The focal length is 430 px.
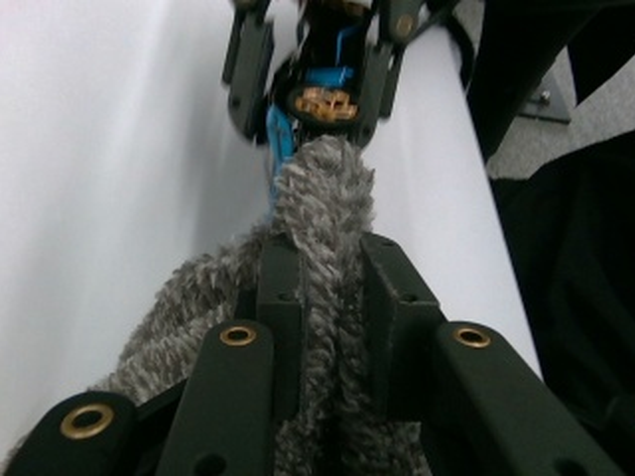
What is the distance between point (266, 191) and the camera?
0.22 meters

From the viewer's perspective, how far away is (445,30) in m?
0.32

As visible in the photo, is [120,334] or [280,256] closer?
[280,256]

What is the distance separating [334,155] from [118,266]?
127mm

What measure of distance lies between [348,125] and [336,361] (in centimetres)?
8.4

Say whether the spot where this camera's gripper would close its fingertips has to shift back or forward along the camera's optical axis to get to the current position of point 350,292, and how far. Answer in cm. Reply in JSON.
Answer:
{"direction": "back", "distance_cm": 1.9}

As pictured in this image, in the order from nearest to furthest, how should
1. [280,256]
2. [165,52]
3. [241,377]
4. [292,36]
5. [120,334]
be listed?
[241,377] → [280,256] → [120,334] → [165,52] → [292,36]

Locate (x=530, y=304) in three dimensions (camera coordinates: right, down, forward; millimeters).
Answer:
(145, 45, 303)

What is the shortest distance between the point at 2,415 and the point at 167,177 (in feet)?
0.40

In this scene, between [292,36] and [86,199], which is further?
[292,36]

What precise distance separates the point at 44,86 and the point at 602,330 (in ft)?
1.18

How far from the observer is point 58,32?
24.5cm

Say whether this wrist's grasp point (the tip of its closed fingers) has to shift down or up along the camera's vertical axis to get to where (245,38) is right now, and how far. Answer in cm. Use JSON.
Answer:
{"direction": "up", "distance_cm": 7.3}

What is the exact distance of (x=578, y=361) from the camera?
0.913ft

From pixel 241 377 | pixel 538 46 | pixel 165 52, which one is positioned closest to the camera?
pixel 241 377

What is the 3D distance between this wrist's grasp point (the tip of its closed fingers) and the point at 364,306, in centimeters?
2.4

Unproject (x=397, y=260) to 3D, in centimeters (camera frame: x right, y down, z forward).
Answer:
(1.7, 0.5, 9.2)

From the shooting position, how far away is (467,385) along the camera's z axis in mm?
61

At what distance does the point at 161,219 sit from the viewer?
0.657 ft

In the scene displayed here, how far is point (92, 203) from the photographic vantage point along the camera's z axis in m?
0.20

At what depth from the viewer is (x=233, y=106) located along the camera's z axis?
0.14 m

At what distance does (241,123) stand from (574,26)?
1.270 ft

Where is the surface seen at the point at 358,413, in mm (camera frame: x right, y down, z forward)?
(8, 36, 88)

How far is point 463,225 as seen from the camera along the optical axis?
0.23 meters

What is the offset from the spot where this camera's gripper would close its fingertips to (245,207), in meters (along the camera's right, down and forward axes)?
(-0.038, -0.023, 0.099)

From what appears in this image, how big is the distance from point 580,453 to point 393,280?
40 mm

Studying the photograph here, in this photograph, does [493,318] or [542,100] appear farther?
[542,100]
